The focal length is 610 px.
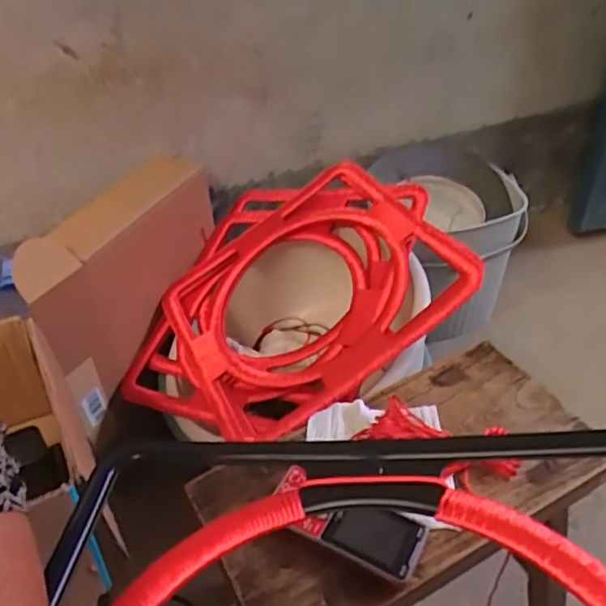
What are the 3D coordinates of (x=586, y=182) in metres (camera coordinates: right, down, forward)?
(0.681, -0.289, 1.463)

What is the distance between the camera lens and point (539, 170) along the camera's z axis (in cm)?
142.9

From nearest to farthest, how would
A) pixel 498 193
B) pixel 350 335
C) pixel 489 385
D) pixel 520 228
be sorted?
pixel 489 385 < pixel 350 335 < pixel 520 228 < pixel 498 193

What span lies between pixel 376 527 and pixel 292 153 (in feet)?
2.61

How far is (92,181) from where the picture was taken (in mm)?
936

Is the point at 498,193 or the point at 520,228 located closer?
the point at 520,228

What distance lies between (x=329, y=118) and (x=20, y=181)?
0.50 m

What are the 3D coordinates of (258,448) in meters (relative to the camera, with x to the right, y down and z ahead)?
(-0.026, 0.085, 0.357)

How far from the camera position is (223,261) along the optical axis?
0.92m

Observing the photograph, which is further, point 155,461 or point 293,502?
point 155,461

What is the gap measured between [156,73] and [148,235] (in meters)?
0.23

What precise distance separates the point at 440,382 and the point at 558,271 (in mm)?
848

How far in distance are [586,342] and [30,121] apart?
118.0 cm

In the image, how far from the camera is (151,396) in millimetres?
799

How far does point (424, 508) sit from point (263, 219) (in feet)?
2.46

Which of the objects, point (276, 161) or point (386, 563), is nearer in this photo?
point (386, 563)

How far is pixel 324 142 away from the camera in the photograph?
109.7cm

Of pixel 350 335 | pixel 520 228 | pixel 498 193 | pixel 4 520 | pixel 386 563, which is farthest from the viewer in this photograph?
pixel 498 193

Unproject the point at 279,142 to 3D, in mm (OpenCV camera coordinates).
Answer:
(-43, -297, 1128)

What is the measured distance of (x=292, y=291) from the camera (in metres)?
1.16

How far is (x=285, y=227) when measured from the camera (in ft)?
3.03

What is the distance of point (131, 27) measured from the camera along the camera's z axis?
80.0cm

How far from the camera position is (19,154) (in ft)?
2.78
